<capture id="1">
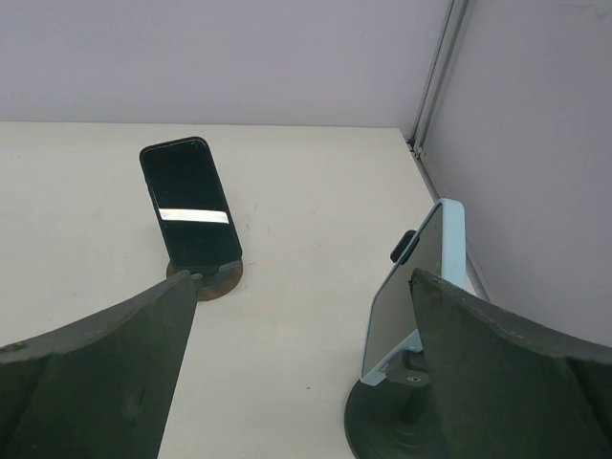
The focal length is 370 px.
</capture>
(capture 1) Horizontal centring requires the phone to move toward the right.
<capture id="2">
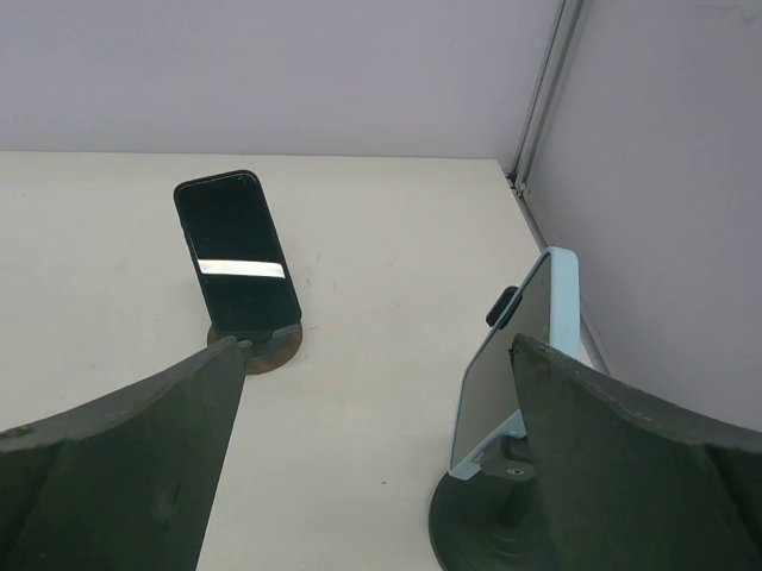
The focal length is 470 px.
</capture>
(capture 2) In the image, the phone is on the left.
